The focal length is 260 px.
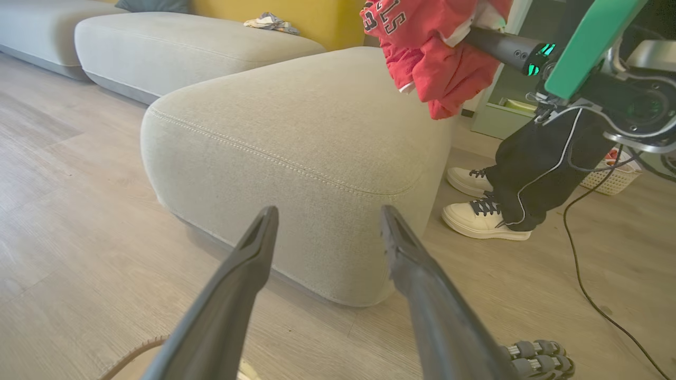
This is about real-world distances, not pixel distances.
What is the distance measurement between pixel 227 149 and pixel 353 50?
754 mm

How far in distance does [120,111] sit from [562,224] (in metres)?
1.857

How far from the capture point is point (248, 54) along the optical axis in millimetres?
856

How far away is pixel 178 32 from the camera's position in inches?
37.78

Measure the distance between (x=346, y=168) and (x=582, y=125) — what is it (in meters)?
0.542

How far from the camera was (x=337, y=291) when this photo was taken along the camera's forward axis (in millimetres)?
431

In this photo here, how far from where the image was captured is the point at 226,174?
0.418m

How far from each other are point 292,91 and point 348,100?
113 millimetres

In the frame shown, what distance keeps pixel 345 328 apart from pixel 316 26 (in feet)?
4.119

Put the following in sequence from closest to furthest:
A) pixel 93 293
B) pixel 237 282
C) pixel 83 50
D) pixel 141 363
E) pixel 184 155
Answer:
pixel 237 282
pixel 141 363
pixel 184 155
pixel 93 293
pixel 83 50

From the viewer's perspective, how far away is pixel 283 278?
536 mm

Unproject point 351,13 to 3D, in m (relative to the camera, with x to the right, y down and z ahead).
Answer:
(0.074, -0.796, 1.209)

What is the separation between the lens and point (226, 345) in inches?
2.39

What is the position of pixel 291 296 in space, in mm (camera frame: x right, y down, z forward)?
(-97, 250, 565)

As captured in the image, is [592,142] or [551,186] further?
[551,186]

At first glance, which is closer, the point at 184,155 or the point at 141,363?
the point at 141,363

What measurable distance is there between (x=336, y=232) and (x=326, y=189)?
0.063 m

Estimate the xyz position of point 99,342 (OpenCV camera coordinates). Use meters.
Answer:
(-0.427, 0.290, 0.445)

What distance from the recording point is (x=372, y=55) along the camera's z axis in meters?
0.946

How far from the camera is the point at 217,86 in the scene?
0.514m

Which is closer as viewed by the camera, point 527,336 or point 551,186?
point 527,336

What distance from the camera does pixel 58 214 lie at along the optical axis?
25.88 inches

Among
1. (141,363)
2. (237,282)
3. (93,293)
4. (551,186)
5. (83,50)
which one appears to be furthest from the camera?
(83,50)
